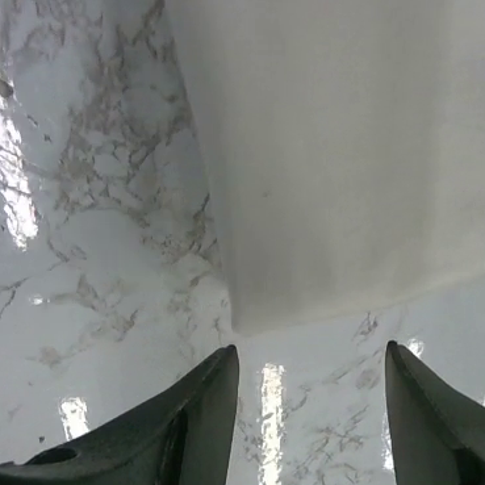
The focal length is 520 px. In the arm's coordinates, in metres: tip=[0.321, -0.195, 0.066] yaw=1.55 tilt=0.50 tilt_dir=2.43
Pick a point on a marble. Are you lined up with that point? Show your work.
Marble: pixel (58, 284)
Where the gripper would land: (263, 280)
Gap right in the image ≈ -0.069 m
Gap up in the image ≈ 0.010 m
Image right, in the arm's axes = (cos(yaw), sin(yaw)) = (cos(1.55), sin(1.55)) = (0.021, 1.000)
Image up, in the arm's axes = (-sin(yaw), cos(yaw)) = (-1.000, 0.021)
Move = gap right * image right + gap up * image up = -0.069 * (0.021, 1.000) + 0.010 * (-1.000, 0.021) = (-0.011, -0.069) m
New position = tip + move = (0.321, -0.195) + (-0.011, -0.069) = (0.310, -0.264) m
Distance to move = sqrt((-0.011)^2 + (-0.069)^2) = 0.070 m
Lined up (within 0.02 m)? 0.070 >= 0.02, so no
